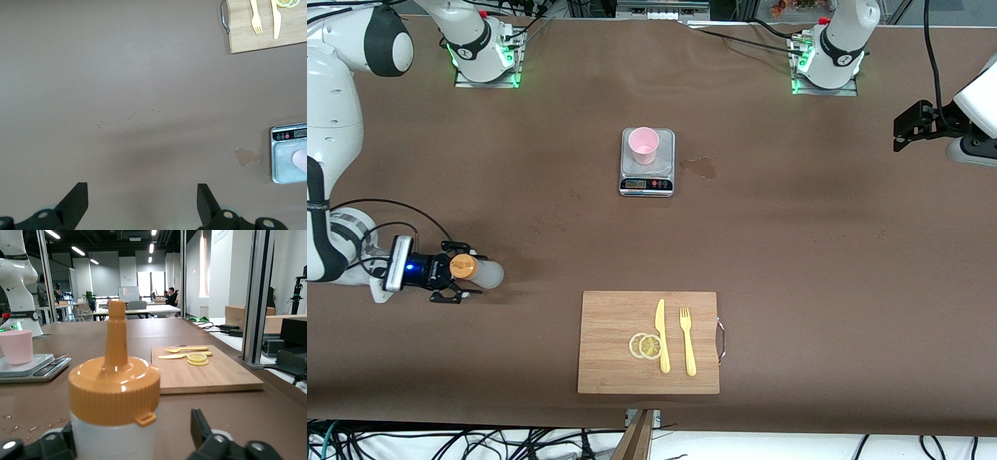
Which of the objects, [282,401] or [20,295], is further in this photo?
[20,295]

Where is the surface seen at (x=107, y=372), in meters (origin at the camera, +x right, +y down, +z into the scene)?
(-0.025, 0.014, 0.097)

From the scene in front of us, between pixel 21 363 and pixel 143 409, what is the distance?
535 millimetres

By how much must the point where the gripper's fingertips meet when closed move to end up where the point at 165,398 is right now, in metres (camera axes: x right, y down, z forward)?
(0.033, 0.049, 0.216)

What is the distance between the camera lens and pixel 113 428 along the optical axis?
9.0cm

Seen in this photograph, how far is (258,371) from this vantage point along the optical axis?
0.500m

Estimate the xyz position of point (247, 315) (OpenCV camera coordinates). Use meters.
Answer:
(0.263, -0.086, 0.525)

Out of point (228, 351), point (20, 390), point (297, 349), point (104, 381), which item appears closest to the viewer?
point (104, 381)

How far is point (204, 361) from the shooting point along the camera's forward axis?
52.8 centimetres

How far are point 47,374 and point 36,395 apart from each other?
7.7 cm

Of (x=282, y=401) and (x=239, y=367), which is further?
(x=239, y=367)

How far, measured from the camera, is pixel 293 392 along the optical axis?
390 mm

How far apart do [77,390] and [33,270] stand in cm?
119.5

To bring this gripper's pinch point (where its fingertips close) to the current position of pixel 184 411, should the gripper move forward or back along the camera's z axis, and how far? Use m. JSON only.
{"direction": "forward", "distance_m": 0.173}

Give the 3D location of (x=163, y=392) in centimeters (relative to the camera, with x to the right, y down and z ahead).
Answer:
(1.9, 10.0, 39.4)

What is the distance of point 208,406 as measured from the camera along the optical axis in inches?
13.85

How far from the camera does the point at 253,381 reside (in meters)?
0.407

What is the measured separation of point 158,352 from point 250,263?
0.374 m

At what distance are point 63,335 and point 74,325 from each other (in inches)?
14.75

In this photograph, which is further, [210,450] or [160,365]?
[160,365]

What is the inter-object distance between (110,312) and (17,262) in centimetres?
114.0

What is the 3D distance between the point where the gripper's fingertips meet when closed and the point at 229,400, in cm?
26.4

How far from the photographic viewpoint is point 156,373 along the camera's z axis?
4.11 inches

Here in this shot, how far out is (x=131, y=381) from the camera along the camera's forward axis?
92 millimetres

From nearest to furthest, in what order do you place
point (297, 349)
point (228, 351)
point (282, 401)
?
point (282, 401) < point (297, 349) < point (228, 351)

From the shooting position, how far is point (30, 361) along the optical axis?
1.682ft

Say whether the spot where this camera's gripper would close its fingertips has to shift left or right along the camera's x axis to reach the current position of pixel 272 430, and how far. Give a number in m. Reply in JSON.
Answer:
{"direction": "right", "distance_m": 0.192}
